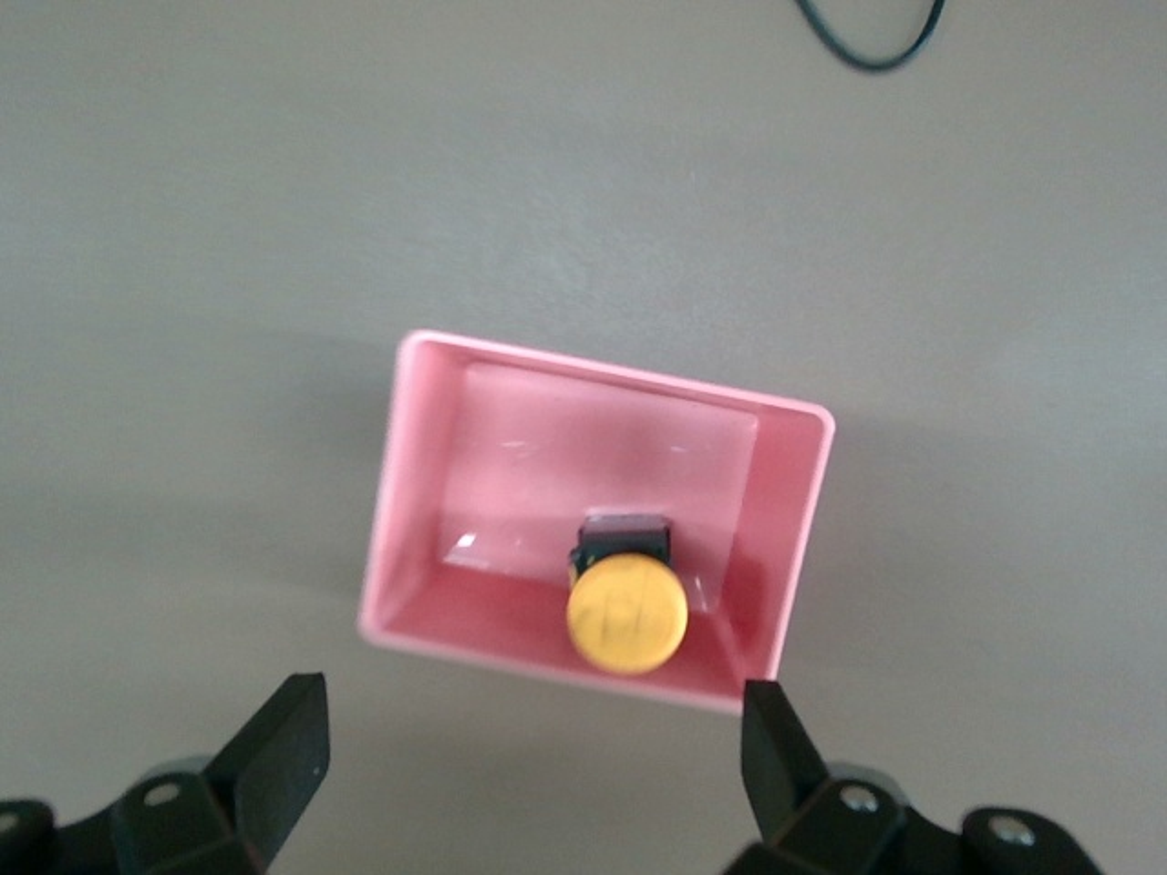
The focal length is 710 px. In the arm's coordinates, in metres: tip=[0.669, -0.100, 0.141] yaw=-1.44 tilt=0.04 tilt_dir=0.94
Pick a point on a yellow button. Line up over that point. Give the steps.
Yellow button: pixel (626, 606)
Where the gripper would land: (559, 600)
Offset right in the picture ≈ 0.022 m
Offset up in the picture ≈ 0.000 m
Picture right, in the arm's axes = (cos(yaw), sin(yaw)) = (cos(-1.44), sin(-1.44)) = (0.130, -0.991)
Picture up, in the arm's axes = (-sin(yaw), cos(yaw)) = (0.991, 0.130)
Move = offset right × picture right + offset up × picture up = 0.022 × (0.130, -0.991) + 0.000 × (0.991, 0.130) = (0.003, -0.022) m
Target = tip + move = (0.669, -0.100) + (0.003, -0.022) = (0.672, -0.122) m
Length of the move = √(0.003² + (-0.022)²) = 0.022 m
Lined up already (within 0.02 m)? 0.022 ≥ 0.02, so no
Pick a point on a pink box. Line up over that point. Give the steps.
Pink box: pixel (516, 442)
Where the gripper would land: (559, 600)
Offset right in the picture ≈ -0.021 m
Offset up in the picture ≈ 0.046 m
Picture right, in the arm's axes = (cos(yaw), sin(yaw)) = (cos(-1.44), sin(-1.44)) = (0.130, -0.991)
Picture up, in the arm's axes = (-sin(yaw), cos(yaw)) = (0.991, 0.130)
Move = offset right × picture right + offset up × picture up = -0.021 × (0.130, -0.991) + 0.046 × (0.991, 0.130) = (0.043, 0.027) m
Target = tip + move = (0.669, -0.100) + (0.043, 0.027) = (0.712, -0.073) m
Length of the move = √(0.043² + 0.027²) = 0.051 m
Lined up already (within 0.02 m)? 0.051 ≥ 0.02, so no
